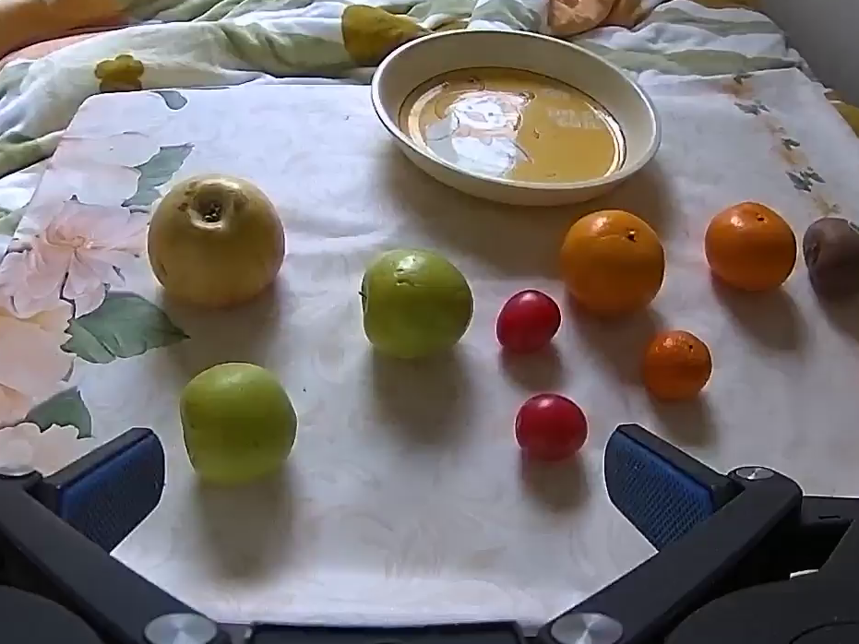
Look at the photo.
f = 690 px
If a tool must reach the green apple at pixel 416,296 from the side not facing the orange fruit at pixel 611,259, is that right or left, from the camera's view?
left
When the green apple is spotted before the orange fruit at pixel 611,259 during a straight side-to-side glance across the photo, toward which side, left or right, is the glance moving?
right
